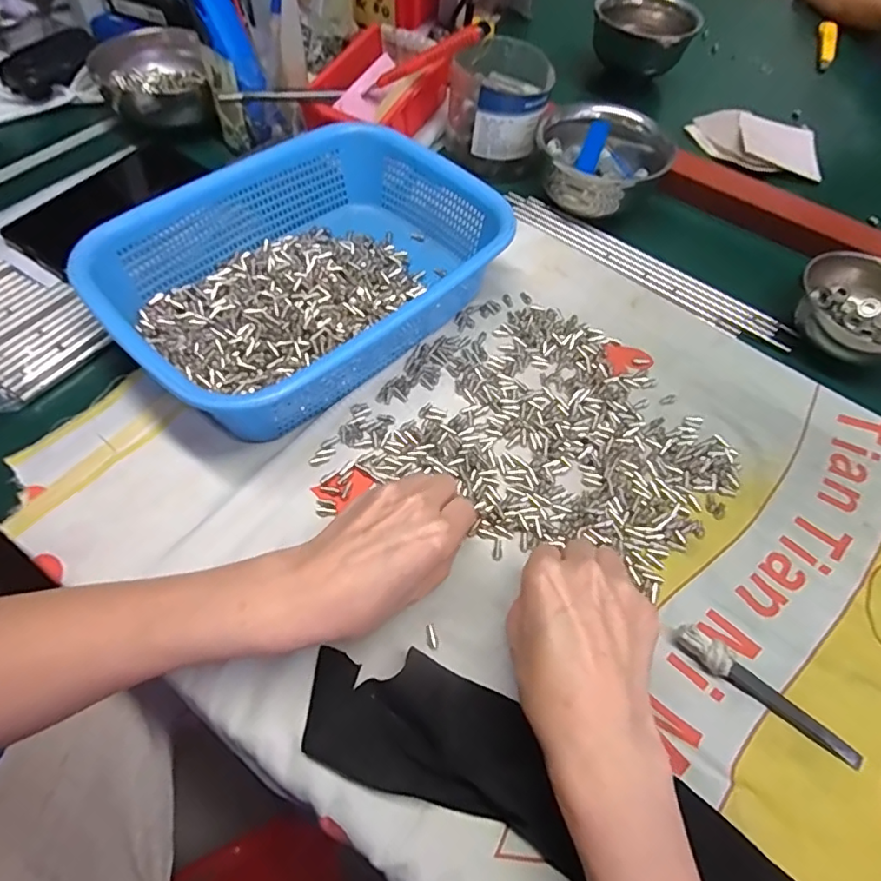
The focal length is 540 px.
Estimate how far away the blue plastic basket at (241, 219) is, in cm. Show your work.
Endpoints: (150, 376), (452, 162)
Real size ≈ 29.0 cm
Apparent size = sqrt((452 - 150)^2 + (376 - 162)^2) = 370 px
Depth = focal length * real size / apparent size = 540 * 29.0 / 370 = 42.3 cm
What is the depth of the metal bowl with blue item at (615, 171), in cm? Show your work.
Endpoints: (539, 150), (676, 150)
Real size ≈ 13.2 cm
Apparent size = 676 - 539 = 137 px
Depth = focal length * real size / apparent size = 540 * 13.2 / 137 = 52.0 cm
